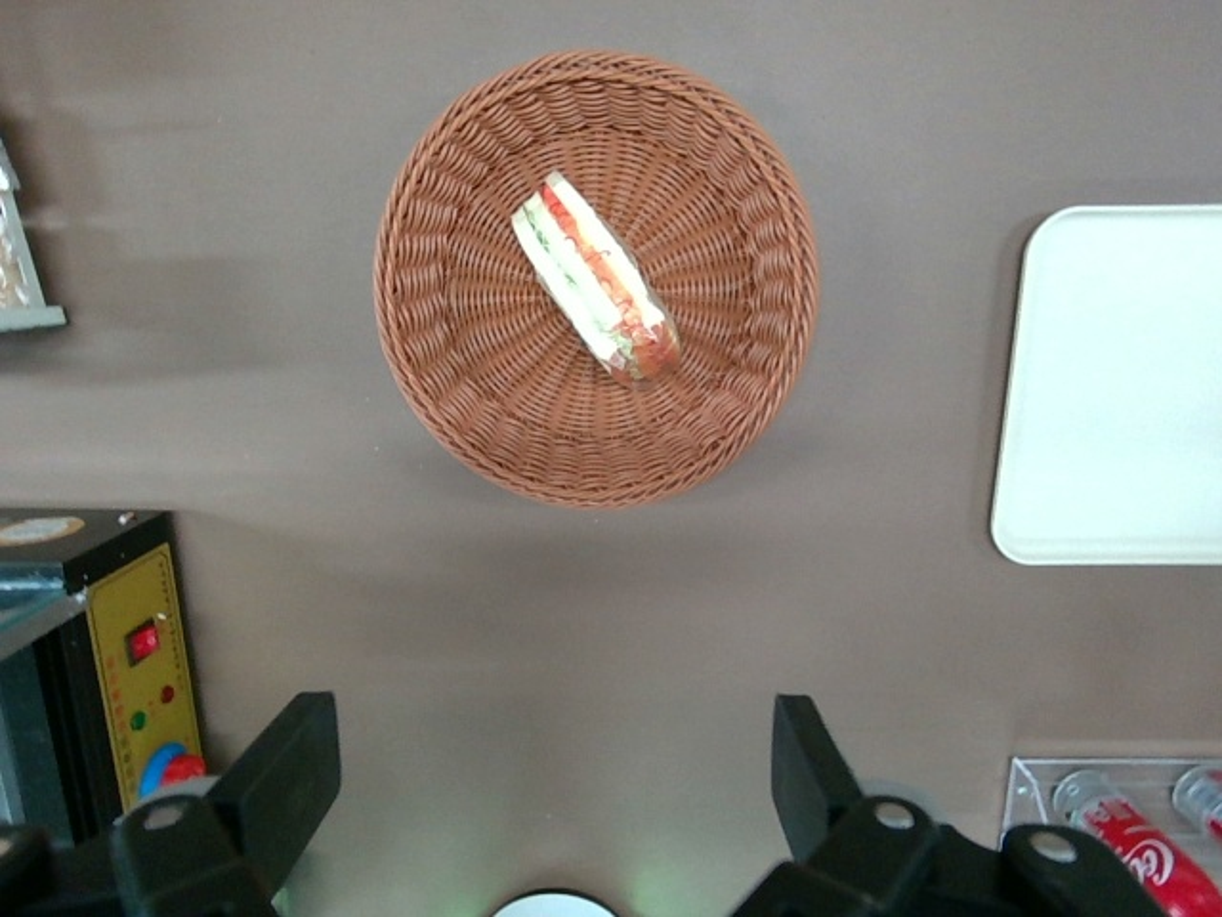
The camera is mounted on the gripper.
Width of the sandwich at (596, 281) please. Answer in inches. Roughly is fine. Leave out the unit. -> 2
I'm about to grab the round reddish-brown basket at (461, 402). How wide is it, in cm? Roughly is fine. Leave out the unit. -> 29
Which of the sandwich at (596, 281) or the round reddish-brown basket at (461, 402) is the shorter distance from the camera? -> sandwich
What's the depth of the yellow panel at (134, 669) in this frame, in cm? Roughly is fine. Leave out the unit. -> 54
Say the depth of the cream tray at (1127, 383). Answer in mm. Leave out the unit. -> 553
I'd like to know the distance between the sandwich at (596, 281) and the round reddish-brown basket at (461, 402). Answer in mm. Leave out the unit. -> 150
